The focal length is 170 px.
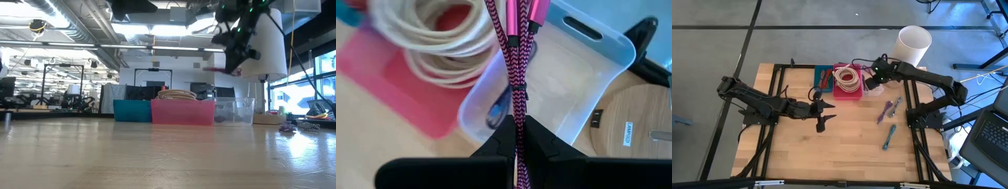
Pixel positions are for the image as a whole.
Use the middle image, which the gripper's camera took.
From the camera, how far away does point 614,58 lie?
255 mm

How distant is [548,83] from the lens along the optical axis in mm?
272

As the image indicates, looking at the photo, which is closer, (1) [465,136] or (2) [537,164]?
(2) [537,164]

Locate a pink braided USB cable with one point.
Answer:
[517, 63]

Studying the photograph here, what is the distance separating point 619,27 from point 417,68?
330 mm

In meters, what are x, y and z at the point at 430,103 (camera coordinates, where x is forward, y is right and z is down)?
(0.277, -0.119, 0.016)

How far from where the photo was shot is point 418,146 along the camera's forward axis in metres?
0.270

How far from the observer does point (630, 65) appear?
0.788ft

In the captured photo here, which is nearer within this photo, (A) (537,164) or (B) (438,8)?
(A) (537,164)

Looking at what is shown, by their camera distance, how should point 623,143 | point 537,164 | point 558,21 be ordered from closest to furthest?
1. point 537,164
2. point 623,143
3. point 558,21

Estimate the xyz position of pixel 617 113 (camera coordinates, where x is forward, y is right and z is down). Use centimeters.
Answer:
(23.5, 15.9, 2.8)

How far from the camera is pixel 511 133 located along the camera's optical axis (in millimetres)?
78

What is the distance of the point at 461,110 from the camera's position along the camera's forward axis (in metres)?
0.211

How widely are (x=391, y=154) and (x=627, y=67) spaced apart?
1.259 ft

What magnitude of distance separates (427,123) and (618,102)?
280 mm

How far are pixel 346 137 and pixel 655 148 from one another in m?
0.463

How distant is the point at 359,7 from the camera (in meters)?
0.267

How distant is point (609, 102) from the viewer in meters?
0.238
